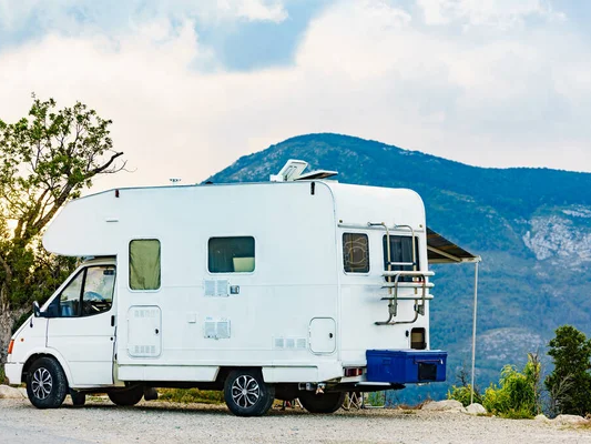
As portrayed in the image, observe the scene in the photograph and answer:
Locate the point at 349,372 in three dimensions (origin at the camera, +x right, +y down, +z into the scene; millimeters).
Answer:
(712, 1968, 14252)

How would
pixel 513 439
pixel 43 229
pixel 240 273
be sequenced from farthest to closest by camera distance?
pixel 43 229 → pixel 240 273 → pixel 513 439

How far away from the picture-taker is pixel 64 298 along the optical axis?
16132 millimetres

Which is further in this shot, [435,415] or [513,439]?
[435,415]

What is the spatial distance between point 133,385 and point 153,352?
32.6 inches

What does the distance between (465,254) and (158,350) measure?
632cm

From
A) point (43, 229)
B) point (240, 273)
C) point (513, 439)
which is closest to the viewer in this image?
point (513, 439)

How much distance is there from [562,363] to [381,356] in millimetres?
15720

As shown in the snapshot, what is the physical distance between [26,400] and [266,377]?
5400 millimetres

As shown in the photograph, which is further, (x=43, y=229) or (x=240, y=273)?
(x=43, y=229)

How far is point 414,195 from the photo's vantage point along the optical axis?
1575cm

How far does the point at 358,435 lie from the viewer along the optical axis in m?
12.7

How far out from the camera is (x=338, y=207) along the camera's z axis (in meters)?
14.4

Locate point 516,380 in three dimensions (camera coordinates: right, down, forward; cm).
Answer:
(392, 281, 1935)

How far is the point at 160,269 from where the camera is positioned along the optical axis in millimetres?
15198

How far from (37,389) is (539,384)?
10.1 metres

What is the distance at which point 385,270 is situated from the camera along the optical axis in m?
14.9

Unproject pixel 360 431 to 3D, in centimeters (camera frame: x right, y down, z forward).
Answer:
(80, 254, 1322)

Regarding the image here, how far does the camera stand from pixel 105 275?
15782mm

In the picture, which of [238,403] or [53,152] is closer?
[238,403]

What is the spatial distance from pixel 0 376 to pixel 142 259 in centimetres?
811

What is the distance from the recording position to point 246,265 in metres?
14.8

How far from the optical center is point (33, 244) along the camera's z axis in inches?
1051
